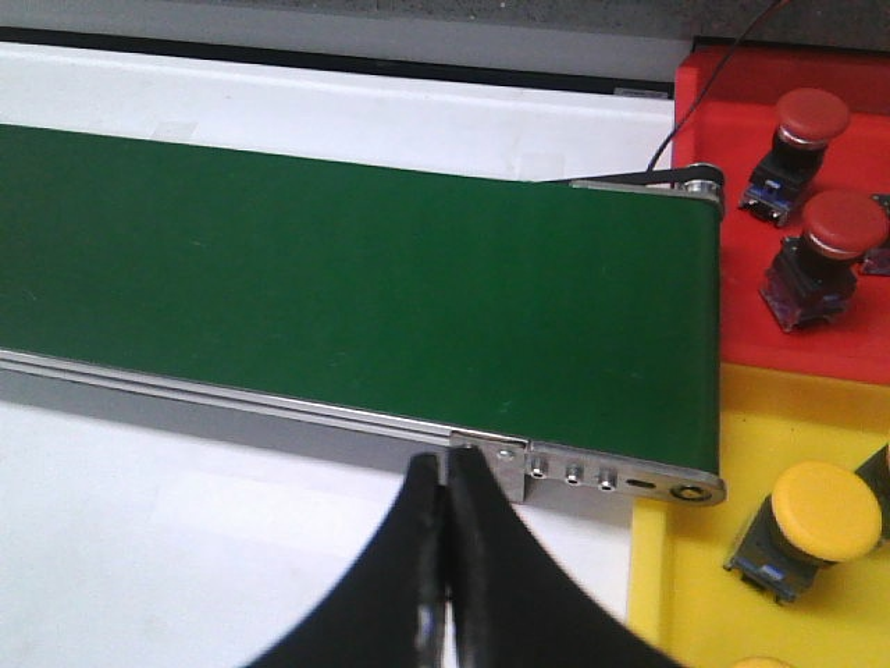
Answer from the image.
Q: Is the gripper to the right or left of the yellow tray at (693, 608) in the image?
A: left
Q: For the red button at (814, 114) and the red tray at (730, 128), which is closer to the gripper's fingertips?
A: red button
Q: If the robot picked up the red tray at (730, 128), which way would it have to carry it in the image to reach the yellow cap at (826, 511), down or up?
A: down
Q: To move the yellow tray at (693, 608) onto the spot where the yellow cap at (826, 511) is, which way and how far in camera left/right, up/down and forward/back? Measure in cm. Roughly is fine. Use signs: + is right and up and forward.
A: (3, 6, -5)
